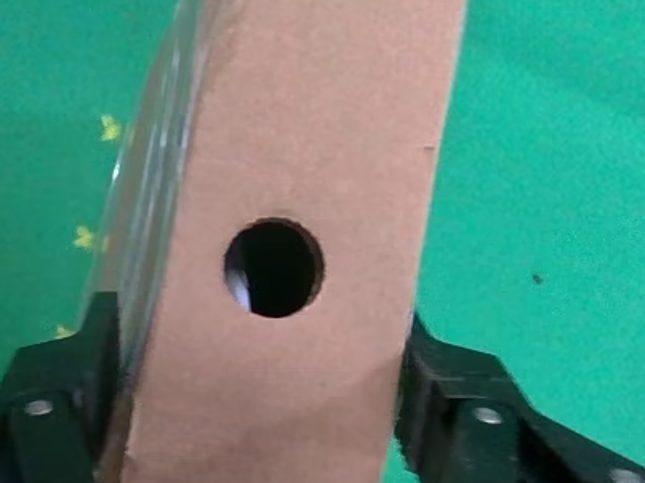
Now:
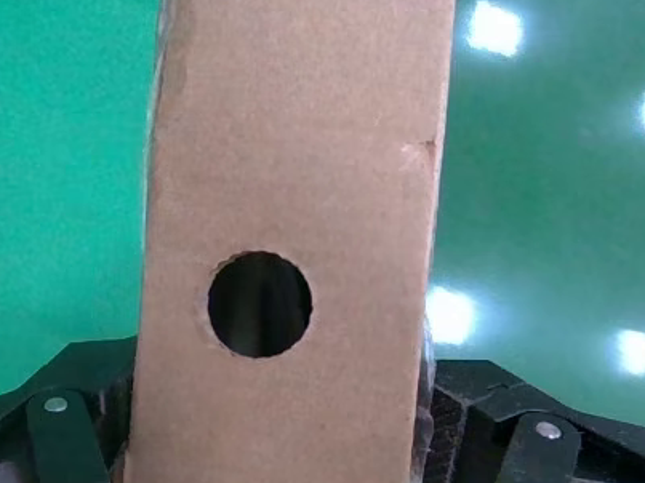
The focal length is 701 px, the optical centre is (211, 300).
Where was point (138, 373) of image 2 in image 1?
moved
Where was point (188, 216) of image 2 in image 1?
moved
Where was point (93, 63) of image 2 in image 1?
hidden
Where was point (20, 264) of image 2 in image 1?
hidden
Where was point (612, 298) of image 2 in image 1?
out of view
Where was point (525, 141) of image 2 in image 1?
out of view
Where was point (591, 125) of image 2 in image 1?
out of view
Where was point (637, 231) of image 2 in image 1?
out of view
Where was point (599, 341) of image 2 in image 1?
out of view
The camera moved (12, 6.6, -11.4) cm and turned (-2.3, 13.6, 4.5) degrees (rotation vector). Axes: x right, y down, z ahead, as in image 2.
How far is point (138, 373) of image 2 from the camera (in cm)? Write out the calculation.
In image 1: it moved, so can't triangulate
Estimated depth ≈ 12.6 cm
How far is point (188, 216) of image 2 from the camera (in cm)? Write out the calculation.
In image 1: it moved, so can't triangulate
Estimated depth ≈ 12.3 cm
